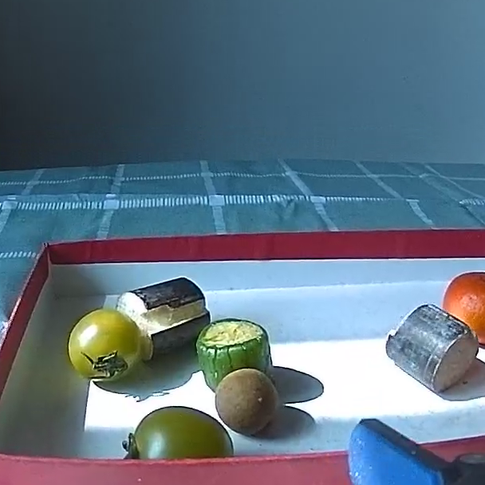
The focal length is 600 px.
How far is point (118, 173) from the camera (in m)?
0.63
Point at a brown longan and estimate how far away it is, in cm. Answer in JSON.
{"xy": [246, 401], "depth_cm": 21.8}
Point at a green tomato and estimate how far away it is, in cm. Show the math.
Pixel: (182, 433)
Opposite edges: (130, 433), (227, 433)
Size in the image = 227 - 130 = 97 px
Actual size ~ 3.5 cm
Distance from the camera = focal length * actual size / size in the image = 600 * 3.5 / 97 = 21.6 cm
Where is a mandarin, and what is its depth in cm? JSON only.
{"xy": [481, 305], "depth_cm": 27.6}
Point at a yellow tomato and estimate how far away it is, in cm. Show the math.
Pixel: (104, 344)
Opposite edges: (72, 365), (136, 324)
Size in the image = sqrt((136 - 72)**2 + (365 - 324)**2) = 76 px
Actual size ~ 3.5 cm
Distance from the camera = focal length * actual size / size in the image = 600 * 3.5 / 76 = 27.6 cm
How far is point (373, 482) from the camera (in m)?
0.12
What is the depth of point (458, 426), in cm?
23.5
